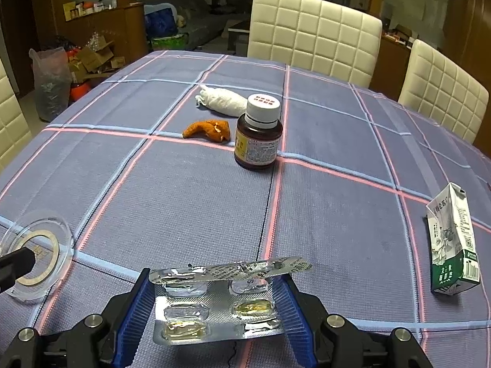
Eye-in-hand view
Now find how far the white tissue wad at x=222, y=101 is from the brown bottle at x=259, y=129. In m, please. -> 0.111 m
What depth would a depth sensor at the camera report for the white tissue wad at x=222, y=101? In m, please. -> 0.287 m
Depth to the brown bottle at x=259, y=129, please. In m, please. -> 0.206 m
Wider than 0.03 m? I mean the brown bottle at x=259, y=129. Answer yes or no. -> yes
